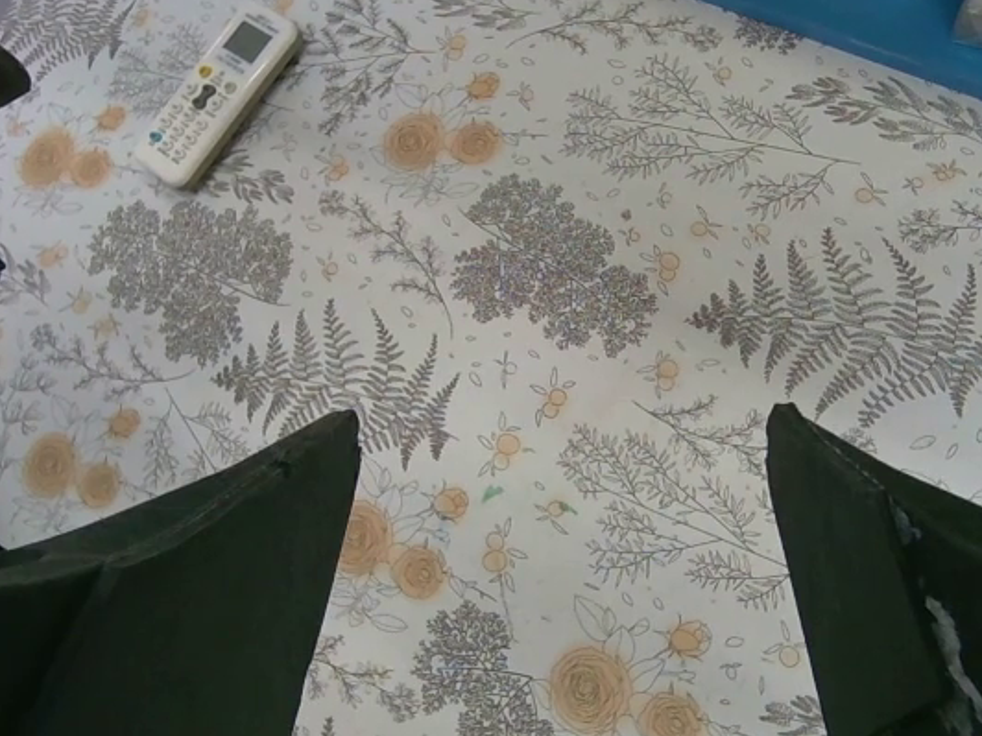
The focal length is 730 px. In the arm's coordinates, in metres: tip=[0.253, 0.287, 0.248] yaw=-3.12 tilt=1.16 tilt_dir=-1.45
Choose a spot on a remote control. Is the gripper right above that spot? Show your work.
Remote control: pixel (222, 89)
Spot straight below the gripper: (667, 495)
Gap right in the image ≈ -0.271 m
Gap up in the image ≈ 0.254 m
Image right, in the arm's axes = (cos(yaw), sin(yaw)) = (cos(-3.12), sin(-3.12)) = (-1.000, -0.022)
Image up, in the arm's axes = (-sin(yaw), cos(yaw)) = (0.022, -1.000)
Move = gap right × image right + gap up × image up = -0.271 × (-1.000, -0.022) + 0.254 × (0.022, -1.000) = (0.277, -0.248) m
Goal = tip + move = (0.253, 0.287) + (0.277, -0.248) = (0.530, 0.039) m
Distance to move = √(0.277² + (-0.248)²) = 0.372 m
Lined up (within 0.02 m)? 0.372 ≥ 0.02, so no
